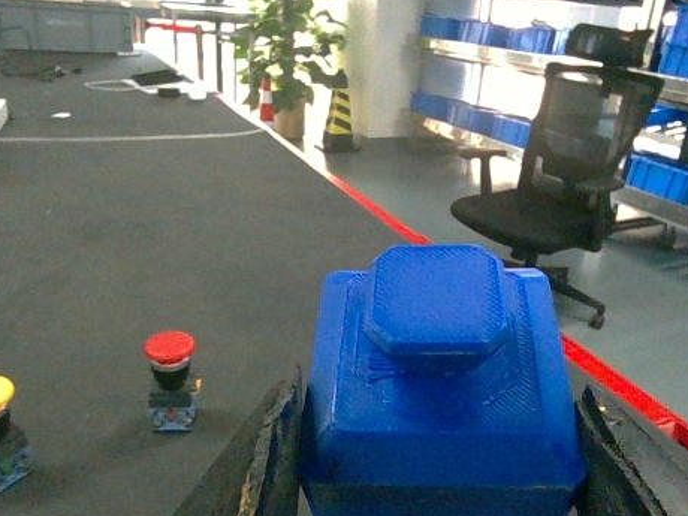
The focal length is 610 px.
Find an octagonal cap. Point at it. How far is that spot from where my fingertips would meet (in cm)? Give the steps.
Where the fingertips would meet: at (440, 408), depth ≈ 10.0 cm
Octagonal cap: at (435, 317), depth ≈ 8.4 cm
Forward = object depth − fingertip depth = 8.4 − 10.0 = -1.6 cm
Right of the fingertips ≈ -0.2 cm
Down from the fingertips ≈ -1.6 cm
Straight-line distance = √(forward² + right² + down²) = √((-1.6)² + (-0.2)² + (-1.6)²) = 2.3 cm
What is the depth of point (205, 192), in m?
1.069
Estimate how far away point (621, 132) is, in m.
2.279
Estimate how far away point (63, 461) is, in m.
0.451
